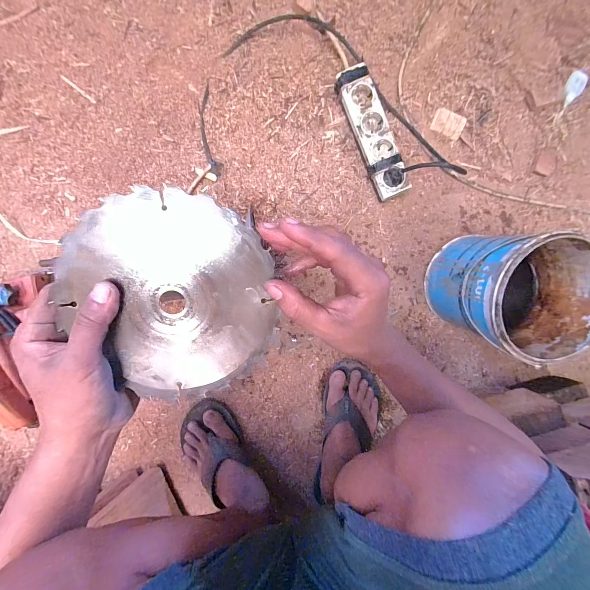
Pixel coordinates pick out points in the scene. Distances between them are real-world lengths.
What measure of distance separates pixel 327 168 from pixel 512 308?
45.3 cm

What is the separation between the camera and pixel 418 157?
0.623m

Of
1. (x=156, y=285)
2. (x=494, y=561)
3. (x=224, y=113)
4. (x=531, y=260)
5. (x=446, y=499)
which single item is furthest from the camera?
(x=224, y=113)

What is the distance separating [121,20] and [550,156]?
0.945 m

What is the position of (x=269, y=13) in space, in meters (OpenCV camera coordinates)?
(-0.054, -0.592, 0.627)

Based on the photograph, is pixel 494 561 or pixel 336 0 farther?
pixel 336 0

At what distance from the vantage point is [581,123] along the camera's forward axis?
652mm

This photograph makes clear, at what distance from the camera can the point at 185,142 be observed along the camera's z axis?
0.599 meters

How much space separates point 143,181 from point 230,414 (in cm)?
49.4

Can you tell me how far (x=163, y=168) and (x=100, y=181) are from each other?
0.127 meters

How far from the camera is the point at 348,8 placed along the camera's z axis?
2.045 ft

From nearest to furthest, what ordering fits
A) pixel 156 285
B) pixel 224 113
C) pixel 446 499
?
1. pixel 446 499
2. pixel 156 285
3. pixel 224 113

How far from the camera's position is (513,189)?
637mm

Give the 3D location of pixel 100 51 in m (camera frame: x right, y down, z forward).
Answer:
(-0.397, -0.497, 0.608)

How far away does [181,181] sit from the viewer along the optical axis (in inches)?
23.38

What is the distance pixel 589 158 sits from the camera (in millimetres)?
650

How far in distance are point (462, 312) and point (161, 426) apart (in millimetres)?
603

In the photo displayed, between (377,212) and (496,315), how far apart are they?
305 mm

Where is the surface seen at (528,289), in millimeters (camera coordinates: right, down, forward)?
(436, -10, 558)

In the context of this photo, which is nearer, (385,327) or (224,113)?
(385,327)

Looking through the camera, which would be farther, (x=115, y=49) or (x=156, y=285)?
(x=115, y=49)

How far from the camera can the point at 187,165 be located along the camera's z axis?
59.6 centimetres

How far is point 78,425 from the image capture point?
219mm
